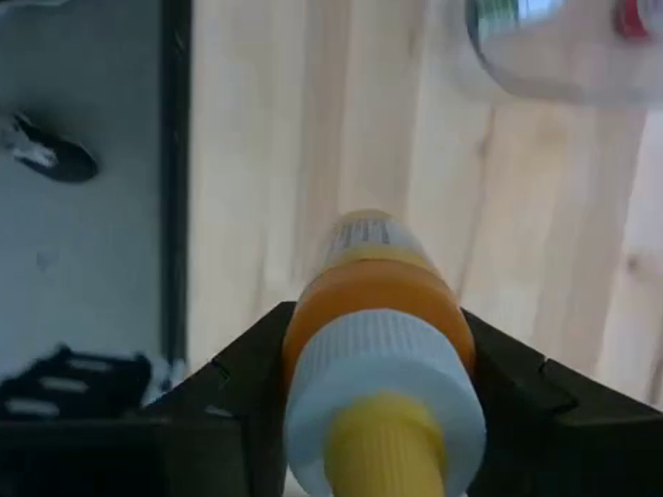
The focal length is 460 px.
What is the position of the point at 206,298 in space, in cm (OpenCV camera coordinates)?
(-8.5, 3.4, 31.2)

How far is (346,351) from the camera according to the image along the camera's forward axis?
0.066 meters

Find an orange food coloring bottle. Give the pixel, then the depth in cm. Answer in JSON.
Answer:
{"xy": [374, 285], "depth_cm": 8.2}

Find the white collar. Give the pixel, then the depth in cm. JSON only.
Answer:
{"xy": [377, 364], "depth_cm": 6.5}

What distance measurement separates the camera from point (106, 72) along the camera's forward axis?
0.310 meters

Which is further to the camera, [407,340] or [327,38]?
[327,38]

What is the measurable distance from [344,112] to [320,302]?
0.723ft

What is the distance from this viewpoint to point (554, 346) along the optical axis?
0.299m

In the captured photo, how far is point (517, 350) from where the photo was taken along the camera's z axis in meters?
0.081

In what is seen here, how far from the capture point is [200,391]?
64 mm

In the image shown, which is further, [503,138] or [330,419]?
[503,138]

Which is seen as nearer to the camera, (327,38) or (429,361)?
(429,361)

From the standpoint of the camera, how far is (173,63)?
28.7 cm

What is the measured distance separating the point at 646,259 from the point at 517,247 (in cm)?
7.9

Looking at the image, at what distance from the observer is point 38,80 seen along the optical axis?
342mm

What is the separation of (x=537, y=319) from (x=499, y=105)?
136 millimetres

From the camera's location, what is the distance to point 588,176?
0.908 feet

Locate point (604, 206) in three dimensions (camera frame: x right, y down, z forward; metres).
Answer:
(0.166, -0.026, 0.279)

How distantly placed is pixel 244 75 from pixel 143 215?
5.33 inches
